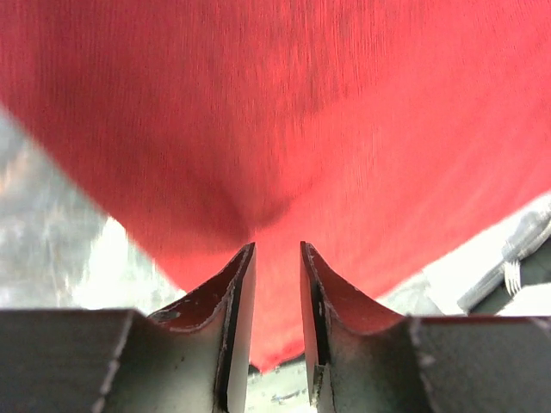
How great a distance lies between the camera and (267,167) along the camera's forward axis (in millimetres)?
133

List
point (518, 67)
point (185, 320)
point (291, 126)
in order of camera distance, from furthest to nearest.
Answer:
point (518, 67) > point (291, 126) > point (185, 320)

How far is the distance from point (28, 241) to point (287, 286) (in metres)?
0.13

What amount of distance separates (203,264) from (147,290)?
0.03m

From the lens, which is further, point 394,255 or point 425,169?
point 394,255

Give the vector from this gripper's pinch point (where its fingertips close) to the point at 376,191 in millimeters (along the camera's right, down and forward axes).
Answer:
(53, -27, 28)

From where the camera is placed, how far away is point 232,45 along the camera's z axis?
96mm

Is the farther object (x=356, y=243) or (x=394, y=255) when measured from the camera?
(x=394, y=255)

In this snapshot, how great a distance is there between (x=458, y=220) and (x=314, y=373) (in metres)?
0.21

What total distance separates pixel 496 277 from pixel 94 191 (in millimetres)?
506

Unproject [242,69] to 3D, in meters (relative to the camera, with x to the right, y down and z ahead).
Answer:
(-0.012, -0.042, 0.102)

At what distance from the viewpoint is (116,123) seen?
96mm

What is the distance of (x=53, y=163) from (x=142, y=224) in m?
0.04

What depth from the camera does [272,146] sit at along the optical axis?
127 millimetres

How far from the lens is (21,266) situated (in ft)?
0.36

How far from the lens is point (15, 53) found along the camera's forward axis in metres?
0.08

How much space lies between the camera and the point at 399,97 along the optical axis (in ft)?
0.46

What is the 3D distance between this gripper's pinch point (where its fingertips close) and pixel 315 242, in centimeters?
4.0

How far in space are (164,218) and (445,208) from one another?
0.19m

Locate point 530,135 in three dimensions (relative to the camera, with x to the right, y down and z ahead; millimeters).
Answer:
(166, -48, 221)

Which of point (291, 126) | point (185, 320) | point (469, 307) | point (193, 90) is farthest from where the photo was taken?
point (469, 307)

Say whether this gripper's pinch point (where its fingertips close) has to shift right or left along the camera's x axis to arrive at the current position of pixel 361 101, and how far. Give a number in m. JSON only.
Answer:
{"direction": "right", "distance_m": 0.033}

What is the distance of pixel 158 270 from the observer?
14.3 centimetres

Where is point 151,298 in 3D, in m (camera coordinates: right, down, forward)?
(-0.059, 0.041, 0.152)

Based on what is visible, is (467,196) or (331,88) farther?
(467,196)

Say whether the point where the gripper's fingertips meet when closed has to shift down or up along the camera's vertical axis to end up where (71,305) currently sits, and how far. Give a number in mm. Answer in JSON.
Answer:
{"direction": "down", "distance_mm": 20}

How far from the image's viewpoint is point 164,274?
146mm
